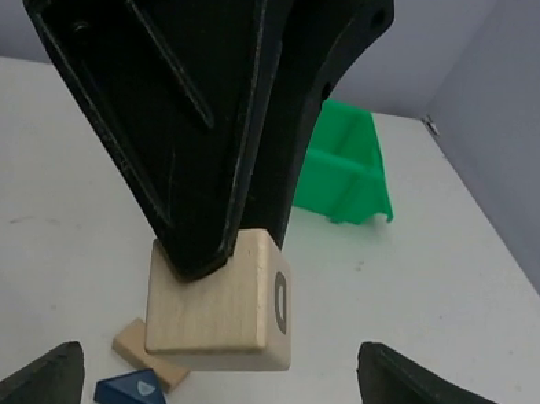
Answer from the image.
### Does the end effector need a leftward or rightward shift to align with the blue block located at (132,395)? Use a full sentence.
Relative to the end effector, the blue block located at (132,395) falls on the left.

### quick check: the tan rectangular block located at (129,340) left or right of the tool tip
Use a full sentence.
To grasp the tan rectangular block located at (129,340), the jaws have to slide left.

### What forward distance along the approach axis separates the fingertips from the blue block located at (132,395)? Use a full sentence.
The forward distance from the fingertips along the approach axis to the blue block located at (132,395) is 9.5 centimeters.

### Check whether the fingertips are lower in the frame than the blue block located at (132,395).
No.

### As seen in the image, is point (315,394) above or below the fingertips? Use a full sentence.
In the image, point (315,394) is below the fingertips.

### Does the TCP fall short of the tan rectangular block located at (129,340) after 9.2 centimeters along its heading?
Yes

